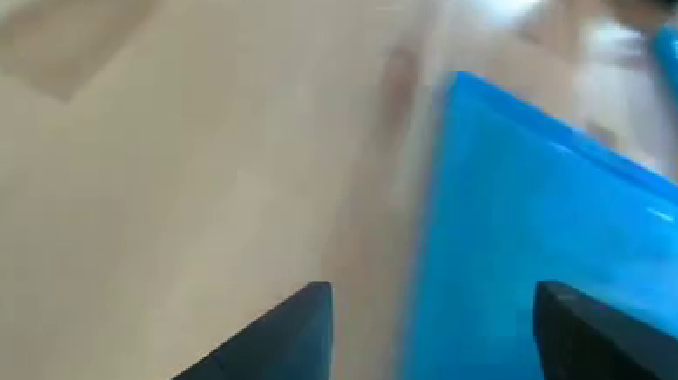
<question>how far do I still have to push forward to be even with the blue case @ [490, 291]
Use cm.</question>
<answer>6.6 cm in the pointing direction.</answer>
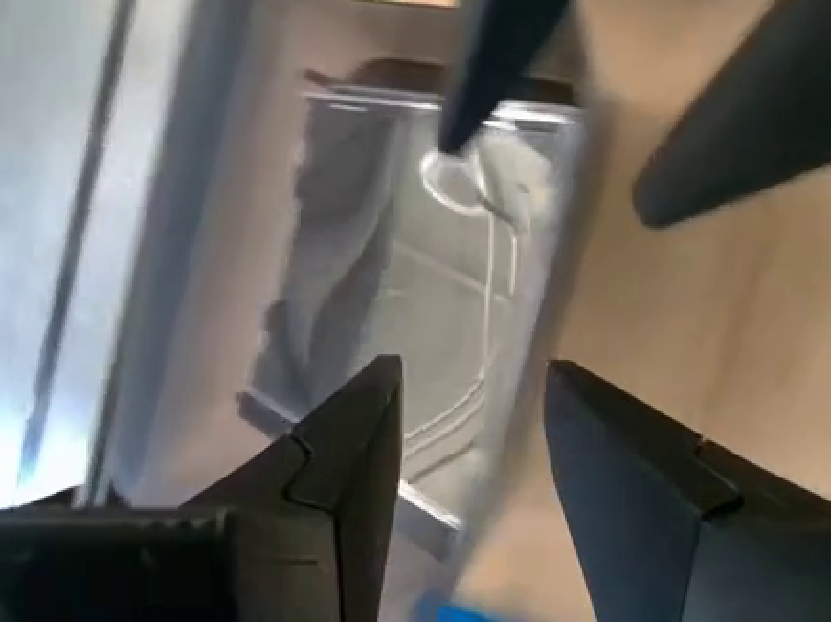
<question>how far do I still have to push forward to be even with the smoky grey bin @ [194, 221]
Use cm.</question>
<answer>21.6 cm in the pointing direction.</answer>
